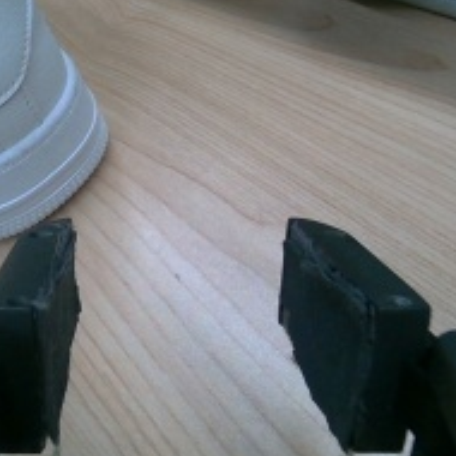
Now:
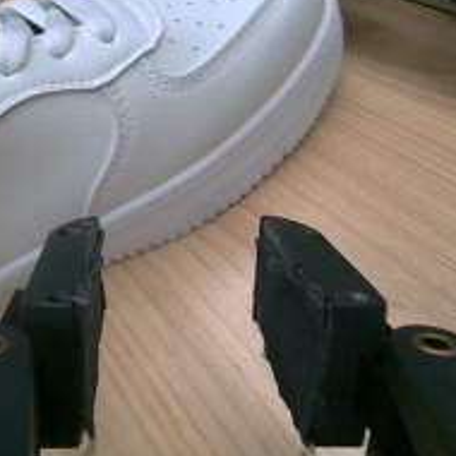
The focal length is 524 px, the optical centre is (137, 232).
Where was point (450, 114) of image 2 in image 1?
[315, 63]
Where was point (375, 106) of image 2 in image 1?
[255, 60]
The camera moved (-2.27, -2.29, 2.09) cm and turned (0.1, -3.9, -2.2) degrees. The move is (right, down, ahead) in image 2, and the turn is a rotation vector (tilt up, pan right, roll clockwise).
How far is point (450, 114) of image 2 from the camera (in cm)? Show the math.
Same point in image 1: (315, 63)
Lens distortion: small
Corrected for the turn = (315, 63) rotated by (-0.1, 3.9, 2.2) degrees = (362, 67)
Parallax in x = 362 - 450 = -88 px
Pixels from centre = 362 - 137 = 225 px
Depth = (focal length * move right - pixels from centre * move ahead) / parallax = (524 * (-2.27) - 225 * 2.09) / (-88) = (-1189.48 - 470.25) / (-88) = -1659.73 / (-88) = 18.9 cm
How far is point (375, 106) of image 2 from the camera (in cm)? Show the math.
Same point in image 1: (255, 60)
Lens distortion: small
Corrected for the turn = (255, 60) rotated by (-0.1, 3.9, 2.2) degrees = (300, 63)
Parallax in x = 300 - 375 = -75 px
Pixels from centre = 300 - 137 = 163 px
Depth = (focal length * move right - pixels from centre * move ahead) / parallax = (524 * (-2.27) - 163 * 2.09) / (-75) = (-1189.48 - 340.67) / (-75) = -1530.15 / (-75) = 20.4 cm
